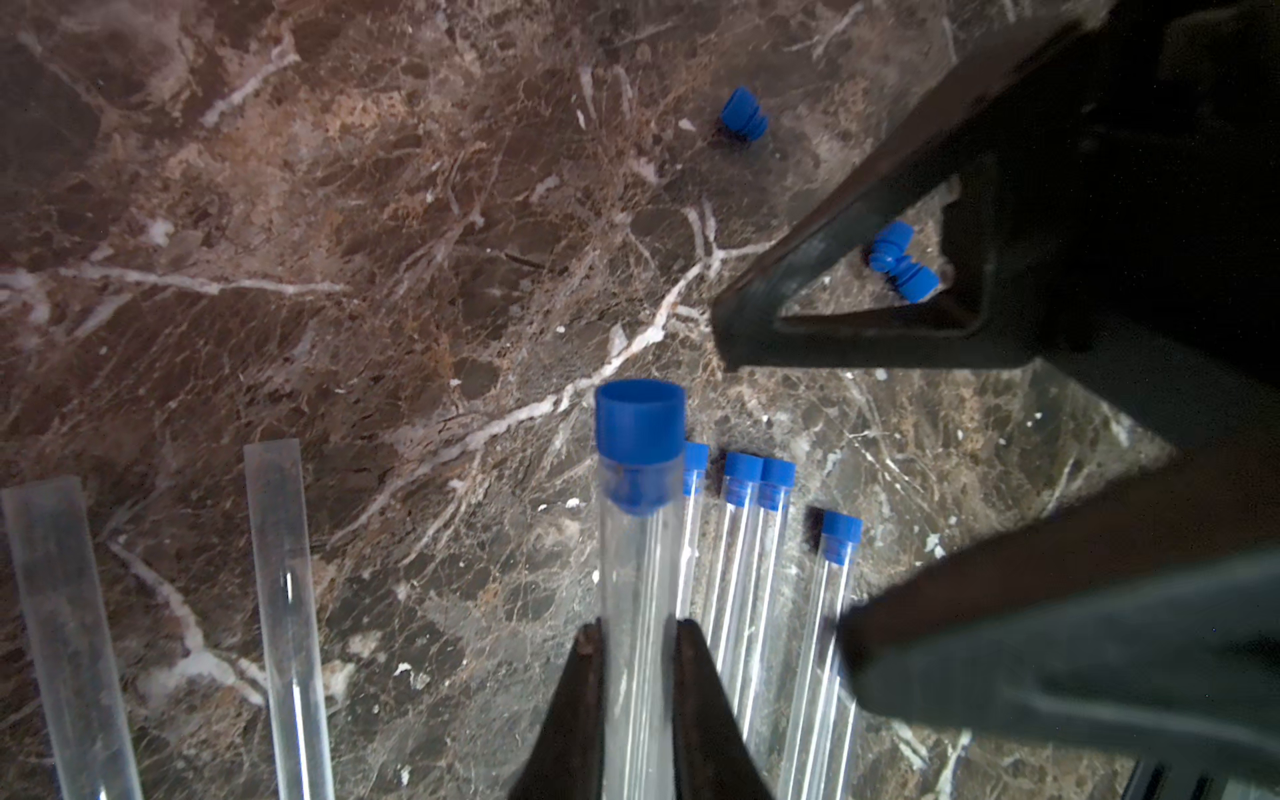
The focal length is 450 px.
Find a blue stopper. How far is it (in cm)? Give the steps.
Position in the image: (744, 121)
Edge pixels: (727, 101), (765, 130)
Size in the image = √((765 − 727)² + (130 − 101)²) = 48 px
Actual size ≈ 2.2 cm
Distance = focal length × actual size / size in the image = 450 × 2.2 / 48 = 20.6 cm
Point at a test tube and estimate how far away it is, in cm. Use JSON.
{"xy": [633, 704], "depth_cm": 7.1}
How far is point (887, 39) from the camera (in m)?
0.249
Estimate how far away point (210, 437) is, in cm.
15.6
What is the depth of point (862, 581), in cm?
21.0
